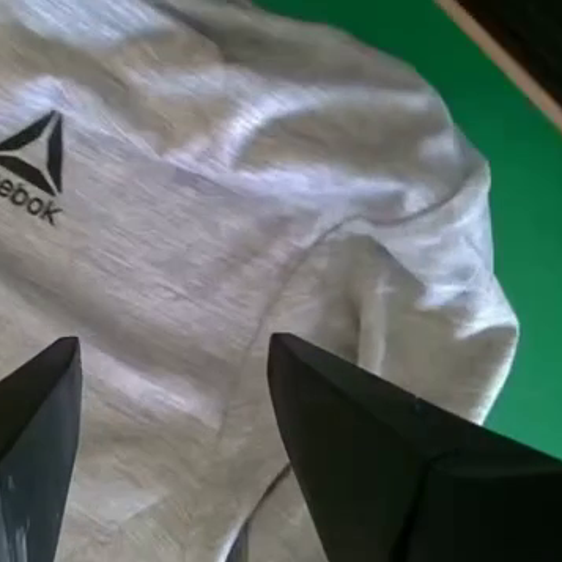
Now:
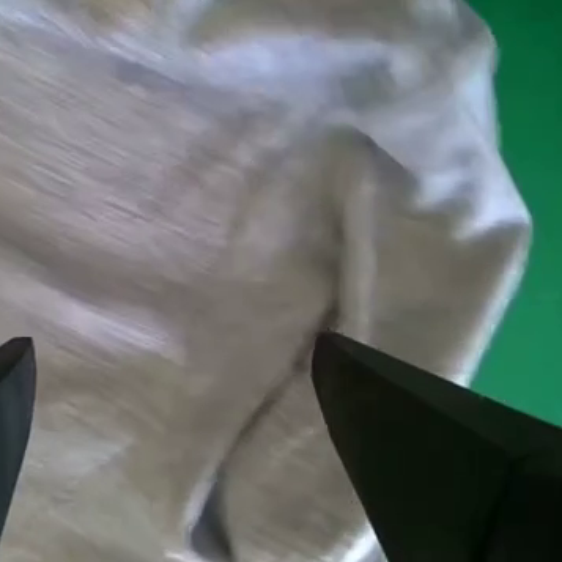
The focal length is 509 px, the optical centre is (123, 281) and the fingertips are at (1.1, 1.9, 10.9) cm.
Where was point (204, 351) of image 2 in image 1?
[237, 418]
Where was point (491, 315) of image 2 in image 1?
[483, 404]
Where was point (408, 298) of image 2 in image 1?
[414, 383]
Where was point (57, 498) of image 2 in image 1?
[97, 540]
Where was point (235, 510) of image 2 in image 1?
out of view
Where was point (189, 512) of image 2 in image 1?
[218, 561]
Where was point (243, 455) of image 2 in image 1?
[266, 513]
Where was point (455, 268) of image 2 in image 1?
[455, 362]
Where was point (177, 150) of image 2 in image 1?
[221, 244]
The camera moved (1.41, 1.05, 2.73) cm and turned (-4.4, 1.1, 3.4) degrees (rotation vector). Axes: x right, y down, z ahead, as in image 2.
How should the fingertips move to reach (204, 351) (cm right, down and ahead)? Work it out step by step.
Same point in image 1: (237, 418)
Lens distortion: small
Corrected for the turn = (237, 418) rotated by (4.4, -1.1, -3.4) degrees = (232, 370)
Disparity in x = 232 − 204 = 28 px
Pixels from centre = 232 − 123 = 109 px
Depth = (focal length × move right − pixels from centre × move ahead) ÷ disparity = (509 × 1.41 − 109 × 2.73) ÷ 28 = (717.69 − 297.57) ÷ 28 = 420.12 ÷ 28 = 15.0 cm
Right of the camera = (x − centre x) × depth ÷ focal length = (204 − 123) × 15.0 ÷ 509 = 2.4 cm
Down from the camera = (y − centre y) × depth ÷ focal length = (351 − 281) × 15.0 ÷ 509 = 2.1 cm
Offset = (right, down, depth) − fingertips = (2.4, 2.1, 15.0) − (1.1, 1.9, 10.9) = (1.3, 0.2, 4.1) cm
If I closed now, would that point be between the fingertips? no
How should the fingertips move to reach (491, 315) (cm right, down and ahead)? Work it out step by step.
Same point in image 1: (483, 404)
Lens distortion: small
Corrected for the turn = (483, 404) rotated by (4.4, -1.1, -3.4) degrees = (469, 341)
Disparity in y = 341 − 315 = 26 px
Pixels from centre = 341 − 281 = 60 px
Depth = (focal length × move down − pixels from centre × move ahead) ÷ disparity = (509 × 1.05 − 60 × 2.73) ÷ 26 = (534.45 − 163.8) ÷ 26 = 370.65 ÷ 26 = 14.3 cm
Right of the camera = (x − centre x) × depth ÷ focal length = (491 − 123) × 14.3 ÷ 509 = 10.3 cm
Down from the camera = (y − centre y) × depth ÷ focal length = (315 − 281) × 14.3 ÷ 509 = 1.0 cm
Offset = (right, down, depth) − fingertips = (10.3, 1.0, 14.3) − (1.1, 1.9, 10.9) = (9.2, -0.9, 3.4) cm
If I closed now, would that point be between the fingertips? no
